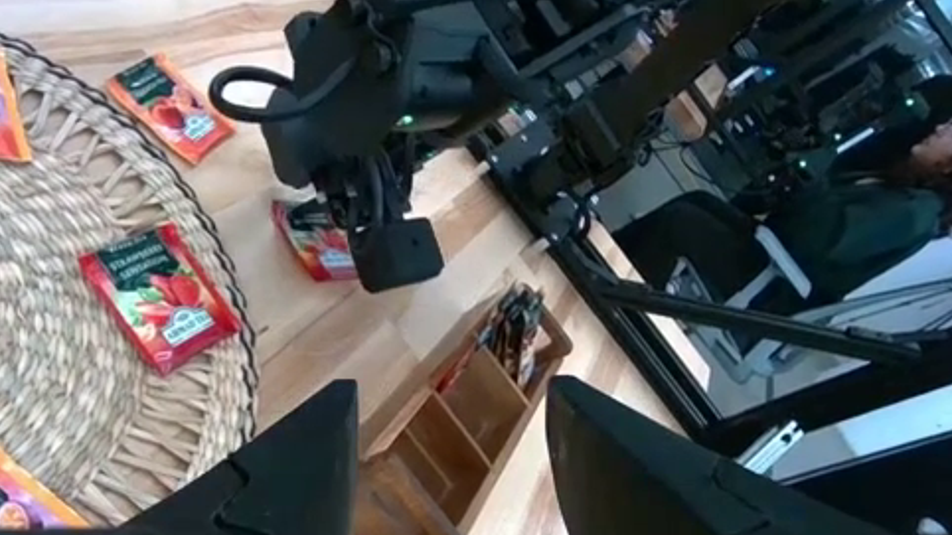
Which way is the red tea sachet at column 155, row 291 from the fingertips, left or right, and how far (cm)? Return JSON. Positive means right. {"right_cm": -14.4}
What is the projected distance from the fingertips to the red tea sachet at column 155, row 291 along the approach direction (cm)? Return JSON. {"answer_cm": 23.1}
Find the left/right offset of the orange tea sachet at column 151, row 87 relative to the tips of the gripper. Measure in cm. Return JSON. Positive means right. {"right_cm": -17.9}
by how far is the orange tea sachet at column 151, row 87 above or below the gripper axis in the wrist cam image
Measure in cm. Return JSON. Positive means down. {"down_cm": -4.2}
